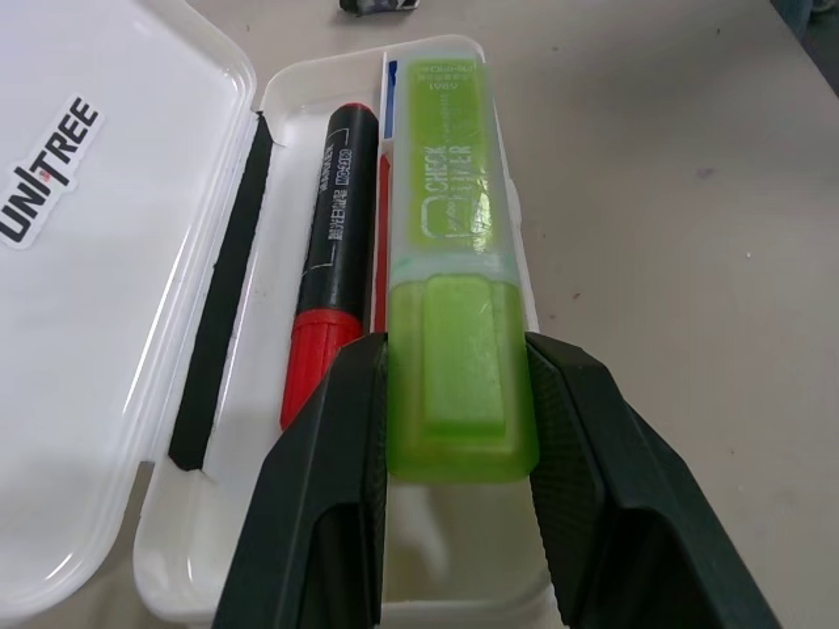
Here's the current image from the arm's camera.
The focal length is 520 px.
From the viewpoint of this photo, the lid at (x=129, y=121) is 146 millimetres away.
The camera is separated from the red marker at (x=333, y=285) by 123 millimetres.
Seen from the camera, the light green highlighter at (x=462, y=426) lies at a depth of 83 millimetres.
